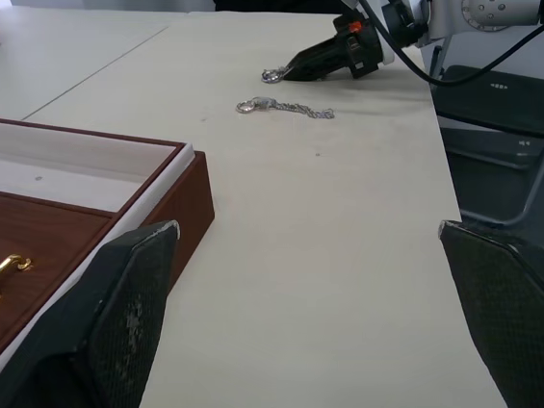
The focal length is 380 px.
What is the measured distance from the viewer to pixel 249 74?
1.456ft

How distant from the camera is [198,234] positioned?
0.231 meters

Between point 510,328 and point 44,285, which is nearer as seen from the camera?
point 510,328

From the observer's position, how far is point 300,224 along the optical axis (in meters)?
0.243

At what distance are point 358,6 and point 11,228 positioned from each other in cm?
34.2

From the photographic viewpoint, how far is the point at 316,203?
0.259m

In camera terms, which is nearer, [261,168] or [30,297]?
[30,297]

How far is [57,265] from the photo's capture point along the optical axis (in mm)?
146

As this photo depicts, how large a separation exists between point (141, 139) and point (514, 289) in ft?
0.664

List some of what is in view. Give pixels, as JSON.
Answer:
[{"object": "chair", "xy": [498, 100]}]

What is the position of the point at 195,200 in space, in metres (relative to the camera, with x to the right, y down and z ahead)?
(-0.043, -0.002, 0.219)

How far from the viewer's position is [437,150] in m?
0.305

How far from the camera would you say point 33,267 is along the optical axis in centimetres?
14.5

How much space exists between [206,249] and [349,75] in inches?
11.61

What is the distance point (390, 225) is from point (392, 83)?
230 millimetres

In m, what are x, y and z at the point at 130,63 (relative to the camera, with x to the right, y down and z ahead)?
(-0.182, -0.182, 0.485)

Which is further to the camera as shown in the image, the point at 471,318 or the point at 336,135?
the point at 336,135

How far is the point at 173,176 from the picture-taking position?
0.650 ft
